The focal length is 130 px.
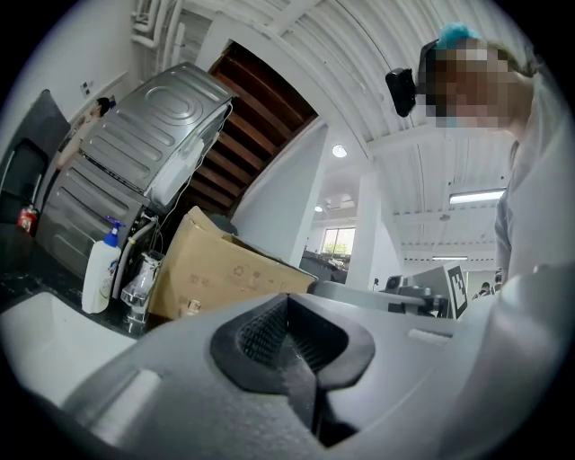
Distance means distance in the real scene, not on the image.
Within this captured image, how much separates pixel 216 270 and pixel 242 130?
170.2cm

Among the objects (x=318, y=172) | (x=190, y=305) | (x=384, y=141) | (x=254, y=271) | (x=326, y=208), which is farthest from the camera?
(x=326, y=208)

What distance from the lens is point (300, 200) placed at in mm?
1070

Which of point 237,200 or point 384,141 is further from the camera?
point 237,200

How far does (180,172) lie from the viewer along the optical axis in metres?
0.575

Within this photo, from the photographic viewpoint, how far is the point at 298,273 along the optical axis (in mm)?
531

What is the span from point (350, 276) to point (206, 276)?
4.644 feet

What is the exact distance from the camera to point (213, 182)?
184.1 centimetres

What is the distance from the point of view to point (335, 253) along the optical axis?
9.302ft

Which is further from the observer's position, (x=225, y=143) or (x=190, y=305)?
(x=225, y=143)

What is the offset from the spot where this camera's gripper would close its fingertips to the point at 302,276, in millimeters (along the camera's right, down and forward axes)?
(58, 148, 436)

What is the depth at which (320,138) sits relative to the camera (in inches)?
52.85

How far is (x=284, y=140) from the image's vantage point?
5.194 ft

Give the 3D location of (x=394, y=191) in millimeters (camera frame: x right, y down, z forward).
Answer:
(2054, -690, 2133)

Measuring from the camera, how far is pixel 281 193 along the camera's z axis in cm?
138.1

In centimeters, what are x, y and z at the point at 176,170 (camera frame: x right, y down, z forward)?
(-54.9, -28.9, 53.8)

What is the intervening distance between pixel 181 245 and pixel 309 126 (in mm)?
1815

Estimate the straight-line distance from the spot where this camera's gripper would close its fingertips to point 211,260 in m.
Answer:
0.325

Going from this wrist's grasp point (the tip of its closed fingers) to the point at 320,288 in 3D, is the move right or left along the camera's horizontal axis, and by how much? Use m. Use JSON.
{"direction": "right", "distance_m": 0.020}

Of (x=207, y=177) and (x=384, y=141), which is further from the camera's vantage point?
(x=207, y=177)

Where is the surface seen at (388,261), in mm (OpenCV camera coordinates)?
(3264, 1085, 3686)

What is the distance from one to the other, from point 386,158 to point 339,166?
761mm

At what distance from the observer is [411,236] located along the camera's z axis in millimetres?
3231

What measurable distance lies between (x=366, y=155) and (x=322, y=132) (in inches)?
25.58

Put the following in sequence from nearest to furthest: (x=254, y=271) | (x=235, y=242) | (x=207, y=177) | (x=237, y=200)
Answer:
(x=254, y=271), (x=235, y=242), (x=207, y=177), (x=237, y=200)

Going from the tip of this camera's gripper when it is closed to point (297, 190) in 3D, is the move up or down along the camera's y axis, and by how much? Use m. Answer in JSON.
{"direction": "up", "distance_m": 0.384}

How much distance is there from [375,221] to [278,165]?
1.485m
